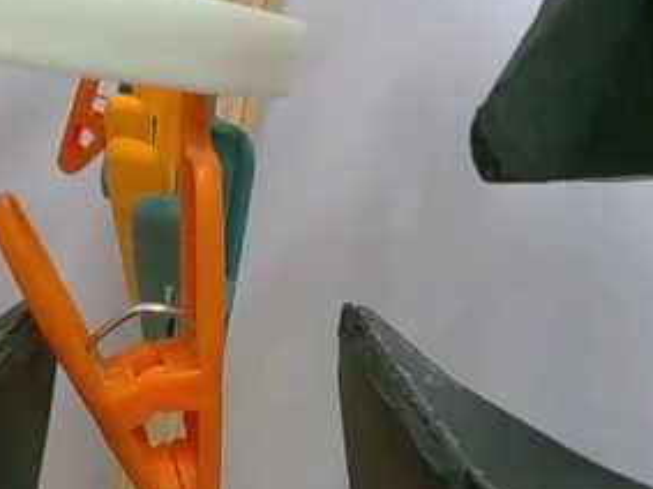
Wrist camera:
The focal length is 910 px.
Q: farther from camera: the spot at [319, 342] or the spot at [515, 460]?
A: The spot at [319, 342]
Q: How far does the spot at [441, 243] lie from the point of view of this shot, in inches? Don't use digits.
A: Twenty-three inches
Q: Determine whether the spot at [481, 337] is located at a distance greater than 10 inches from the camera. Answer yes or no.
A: Yes
